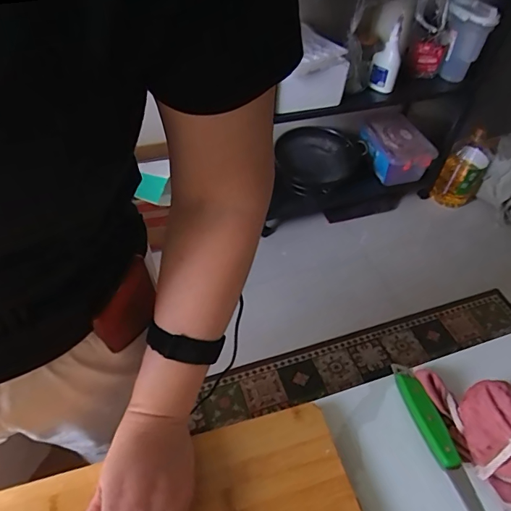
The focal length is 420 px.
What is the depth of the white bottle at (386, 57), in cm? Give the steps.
Edge pixels: (400, 17), (380, 93)
Physical size ≈ 23.1 cm
Size in the image = √((400 − 380)² + (93 − 17)²) = 79 px
Distance from the camera = focal length × physical size / size in the image = 420 × 23.1 / 79 = 122.8 cm
